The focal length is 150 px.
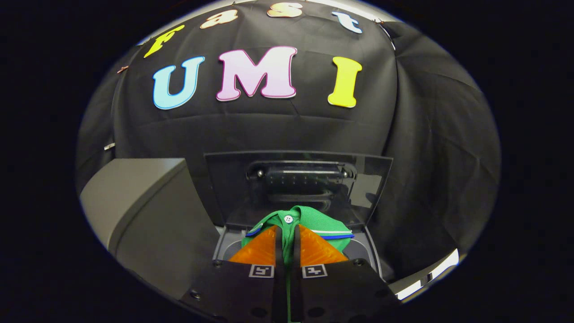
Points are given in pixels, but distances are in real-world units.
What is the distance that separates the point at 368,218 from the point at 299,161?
26.6 cm

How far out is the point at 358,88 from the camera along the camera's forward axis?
567mm

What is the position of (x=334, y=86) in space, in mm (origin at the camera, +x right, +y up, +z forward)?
(208, 432, 561)

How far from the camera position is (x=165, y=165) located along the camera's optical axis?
19.8 centimetres

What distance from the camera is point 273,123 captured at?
63.0 centimetres

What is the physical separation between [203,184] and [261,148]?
0.417 metres

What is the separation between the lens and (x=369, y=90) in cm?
57.1

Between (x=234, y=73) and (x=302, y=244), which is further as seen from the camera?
(x=234, y=73)

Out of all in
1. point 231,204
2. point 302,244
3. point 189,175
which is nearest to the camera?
point 302,244

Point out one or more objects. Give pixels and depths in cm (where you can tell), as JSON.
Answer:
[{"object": "green shirt", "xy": [309, 222]}, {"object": "washing machine lid", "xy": [367, 188], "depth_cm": 28.7}, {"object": "white button", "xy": [288, 219]}, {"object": "grey slanted box", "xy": [143, 211]}]

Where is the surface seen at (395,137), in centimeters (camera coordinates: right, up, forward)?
(59.4, 19.4, 65.3)

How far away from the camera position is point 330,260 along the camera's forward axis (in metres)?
0.076

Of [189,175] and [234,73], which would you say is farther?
[234,73]

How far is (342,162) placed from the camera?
26.0cm

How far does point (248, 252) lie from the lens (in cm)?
8.7

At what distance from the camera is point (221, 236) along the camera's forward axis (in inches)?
11.74

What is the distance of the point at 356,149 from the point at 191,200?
2.518ft

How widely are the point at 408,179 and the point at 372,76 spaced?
2.145 ft
